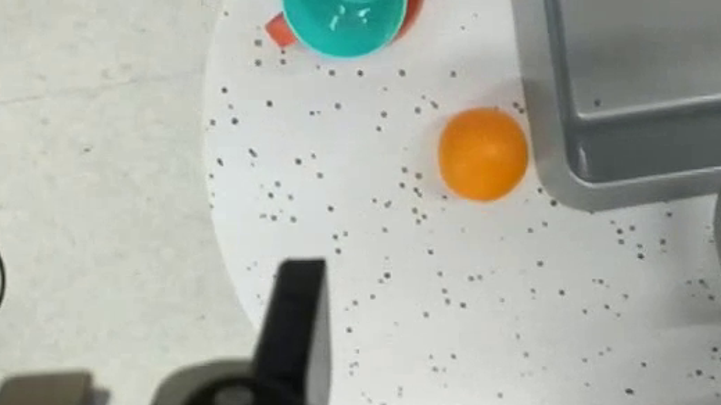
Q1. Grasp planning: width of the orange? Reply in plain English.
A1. In reality, the orange is 3.9 cm wide.

